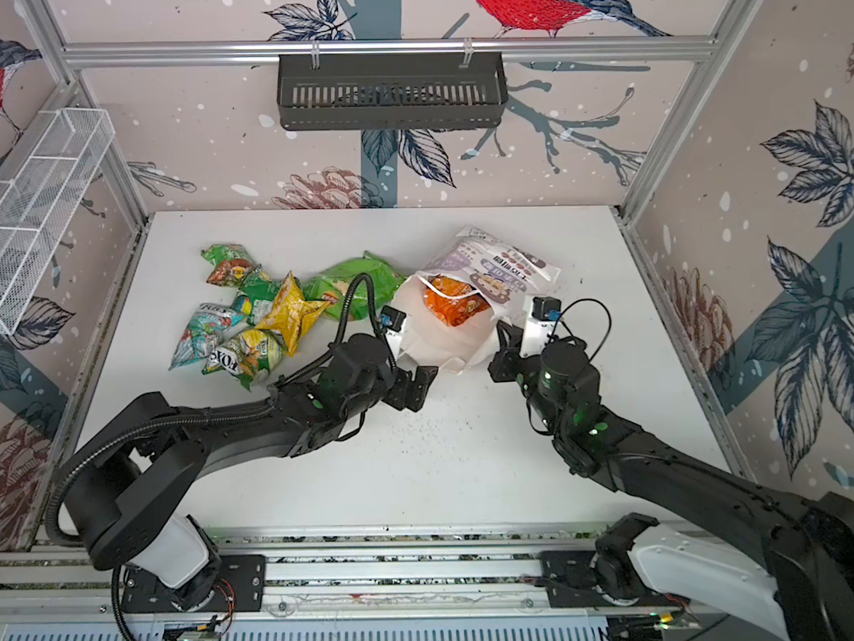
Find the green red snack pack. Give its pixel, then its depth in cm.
(231, 264), 105.6 cm
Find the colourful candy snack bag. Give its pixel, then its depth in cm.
(201, 334), 95.0 cm
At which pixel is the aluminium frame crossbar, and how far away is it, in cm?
(588, 49), 94.8 cm
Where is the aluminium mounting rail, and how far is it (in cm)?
(376, 565), 77.1 cm
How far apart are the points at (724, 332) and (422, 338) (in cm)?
55.3
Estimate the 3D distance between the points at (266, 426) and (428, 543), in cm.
41.3
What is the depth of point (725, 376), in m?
0.950
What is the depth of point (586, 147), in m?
1.141
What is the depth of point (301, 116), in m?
0.925
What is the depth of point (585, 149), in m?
1.144
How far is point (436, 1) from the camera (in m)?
0.908
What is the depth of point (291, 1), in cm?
90.6
